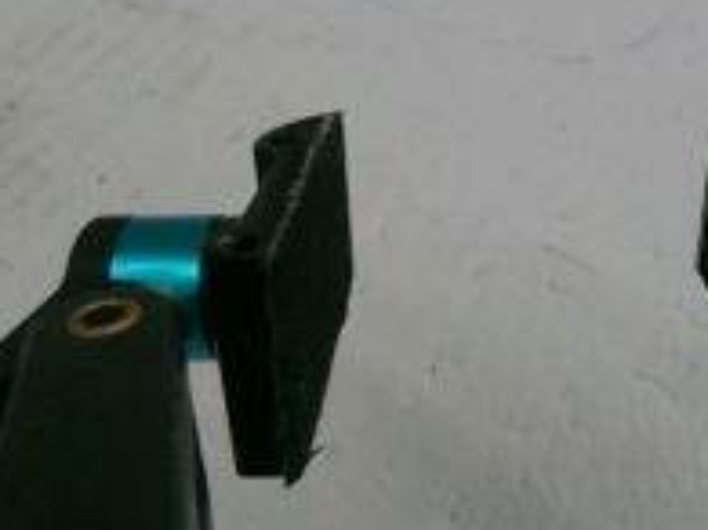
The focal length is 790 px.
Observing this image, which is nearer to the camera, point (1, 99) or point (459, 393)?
point (459, 393)

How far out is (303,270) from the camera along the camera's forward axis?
92mm

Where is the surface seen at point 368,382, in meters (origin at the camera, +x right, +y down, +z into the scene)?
(0.004, 0.026, 0.180)

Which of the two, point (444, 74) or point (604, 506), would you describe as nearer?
point (604, 506)

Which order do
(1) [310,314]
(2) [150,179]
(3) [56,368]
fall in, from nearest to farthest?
(3) [56,368], (1) [310,314], (2) [150,179]

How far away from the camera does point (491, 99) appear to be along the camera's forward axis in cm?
22.7

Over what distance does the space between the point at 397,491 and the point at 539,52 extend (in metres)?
0.140

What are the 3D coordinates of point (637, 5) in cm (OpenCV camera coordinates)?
(9.2, -8.4, 24.2)

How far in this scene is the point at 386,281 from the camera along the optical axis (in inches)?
7.70

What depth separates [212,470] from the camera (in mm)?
175

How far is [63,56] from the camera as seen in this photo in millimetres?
266

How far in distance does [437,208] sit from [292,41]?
0.085 metres

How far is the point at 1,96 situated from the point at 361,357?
15.1cm

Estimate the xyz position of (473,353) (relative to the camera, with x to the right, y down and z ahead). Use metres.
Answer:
(0.028, 0.020, 0.180)

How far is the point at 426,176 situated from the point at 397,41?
5.8cm

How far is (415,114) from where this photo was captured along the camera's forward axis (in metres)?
0.227

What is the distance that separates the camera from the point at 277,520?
166mm

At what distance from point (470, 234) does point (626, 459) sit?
6.8 centimetres

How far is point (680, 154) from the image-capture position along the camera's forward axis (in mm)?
204

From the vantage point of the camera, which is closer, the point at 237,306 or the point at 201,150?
the point at 237,306

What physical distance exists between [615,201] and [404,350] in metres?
0.068

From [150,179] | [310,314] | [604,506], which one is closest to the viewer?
[310,314]

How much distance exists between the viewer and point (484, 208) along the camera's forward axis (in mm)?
204
